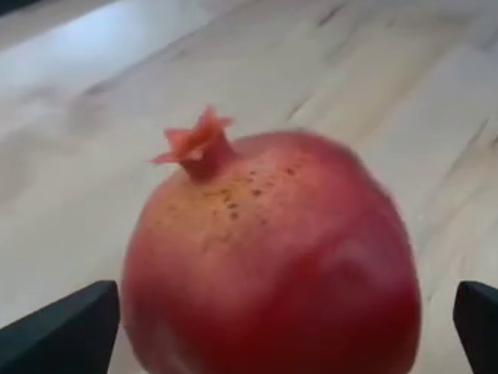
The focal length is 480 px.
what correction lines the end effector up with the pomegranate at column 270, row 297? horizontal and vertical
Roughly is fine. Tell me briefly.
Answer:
1 centimetre to the left and 1 centimetre up.
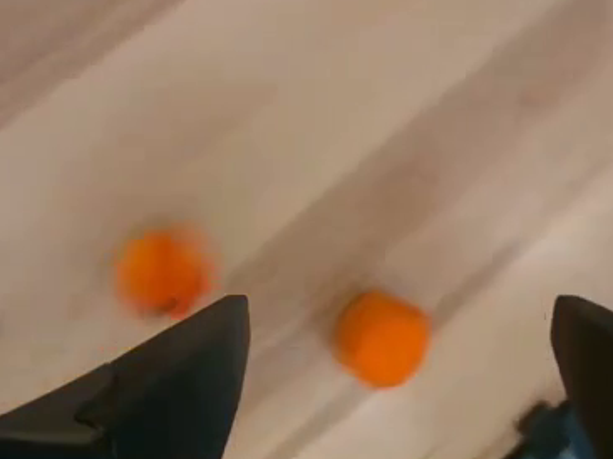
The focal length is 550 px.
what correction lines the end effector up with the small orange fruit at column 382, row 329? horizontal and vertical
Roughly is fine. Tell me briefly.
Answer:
0 centimetres to the left and 6 centimetres down.
